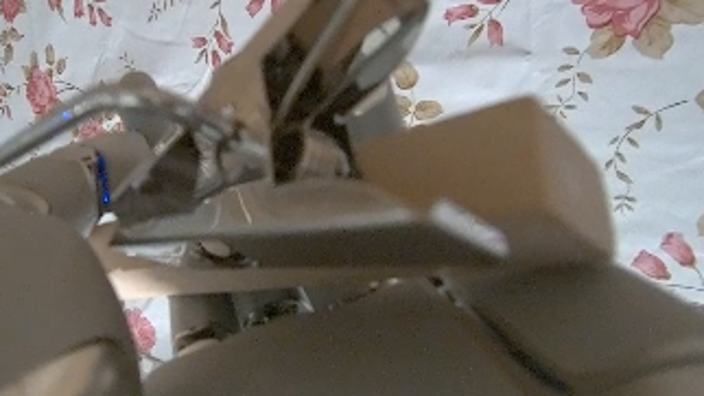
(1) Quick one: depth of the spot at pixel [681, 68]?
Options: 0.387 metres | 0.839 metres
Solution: 0.387 metres
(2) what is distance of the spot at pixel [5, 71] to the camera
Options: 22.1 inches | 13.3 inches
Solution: 22.1 inches
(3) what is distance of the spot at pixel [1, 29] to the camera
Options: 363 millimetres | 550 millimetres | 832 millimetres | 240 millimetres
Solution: 550 millimetres
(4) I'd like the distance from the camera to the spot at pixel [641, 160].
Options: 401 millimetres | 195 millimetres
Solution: 401 millimetres
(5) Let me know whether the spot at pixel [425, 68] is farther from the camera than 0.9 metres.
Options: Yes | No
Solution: No
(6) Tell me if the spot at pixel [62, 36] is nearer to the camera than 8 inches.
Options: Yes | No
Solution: No
